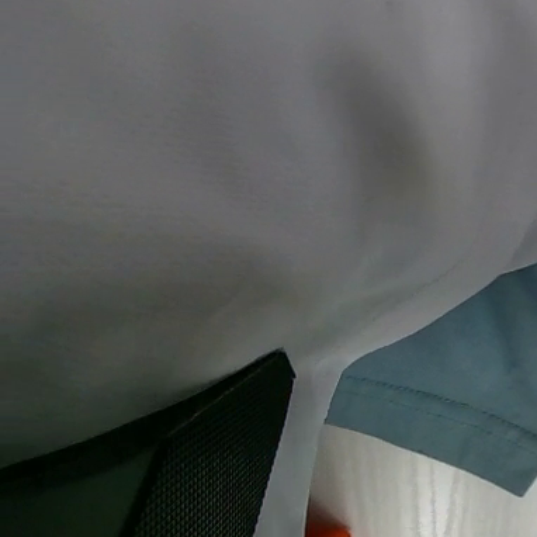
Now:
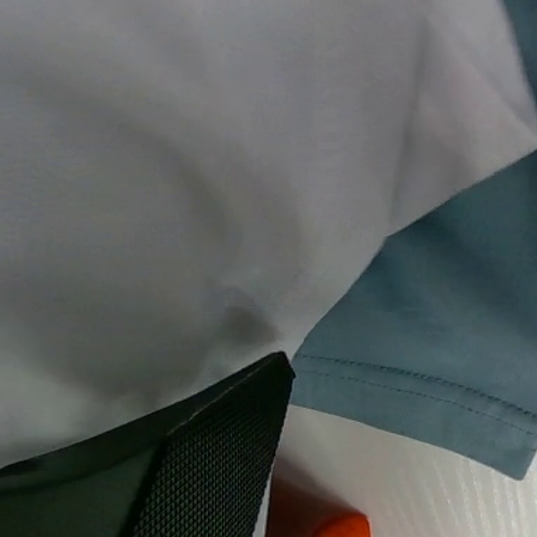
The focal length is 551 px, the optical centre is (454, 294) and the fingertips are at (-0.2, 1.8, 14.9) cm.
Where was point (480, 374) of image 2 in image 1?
[506, 404]
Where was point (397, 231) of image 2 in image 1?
[512, 270]
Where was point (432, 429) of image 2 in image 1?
[449, 449]
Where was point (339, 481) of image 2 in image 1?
[335, 495]
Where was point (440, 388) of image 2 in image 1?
[466, 413]
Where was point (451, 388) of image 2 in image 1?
[476, 414]
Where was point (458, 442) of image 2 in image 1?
[471, 461]
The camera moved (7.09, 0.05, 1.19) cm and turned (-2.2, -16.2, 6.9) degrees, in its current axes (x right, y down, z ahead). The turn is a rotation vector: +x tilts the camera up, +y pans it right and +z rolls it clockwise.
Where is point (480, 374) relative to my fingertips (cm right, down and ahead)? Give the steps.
Match in image 1: (506, 404)
Lens distortion: small
Corrected for the turn = (506, 404) rotated by (2.2, 16.2, -6.9) degrees = (684, 372)
Parallax in x = 684 - 480 = 204 px
Pixels from centre = 684 - 454 = 230 px
Depth = (focal length * move right - pixels from centre * move ahead) / parallax = (551 * 7.09 - 230 * 1.19) / 204 = (3906.59 - 273.7) / 204 = 3632.89 / 204 = 17.8 cm
Right of the camera = (x - centre x) * depth / focal length = (480 - 454) * 17.8 / 551 = 0.8 cm
Down from the camera = (y - centre y) * depth / focal length = (374 - 294) * 17.8 / 551 = 2.6 cm
From the fingertips = (right, down, depth) - fingertips = (0.8, 2.6, 17.8) - (-0.2, 1.8, 14.9) = (1.0, 0.8, 2.9) cm
If I closed now, would that point be between the fingertips? no
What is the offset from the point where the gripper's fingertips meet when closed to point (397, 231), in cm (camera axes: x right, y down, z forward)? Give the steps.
Match in image 1: (512, 270)
Lens distortion: small
Corrected for the turn = (512, 270) rotated by (2.2, 16.2, -6.9) degrees = (674, 229)
Parallax in x = 674 - 397 = 277 px
Pixels from centre = 674 - 454 = 220 px
Depth = (focal length * move right - pixels from centre * move ahead) / parallax = (551 * 7.09 - 220 * 1.19) / 277 = (3906.59 - 261.8) / 277 = 3644.79 / 277 = 13.2 cm
Right of the camera = (x - centre x) * depth / focal length = (397 - 454) * 13.2 / 551 = -1.4 cm
Down from the camera = (y - centre y) * depth / focal length = (231 - 294) * 13.2 / 551 = -1.5 cm
From the fingertips = (right, down, depth) - fingertips = (-1.4, -1.5, 13.2) - (-0.2, 1.8, 14.9) = (-1.2, -3.3, -1.7) cm
If I closed now, would that point be between the fingertips? no
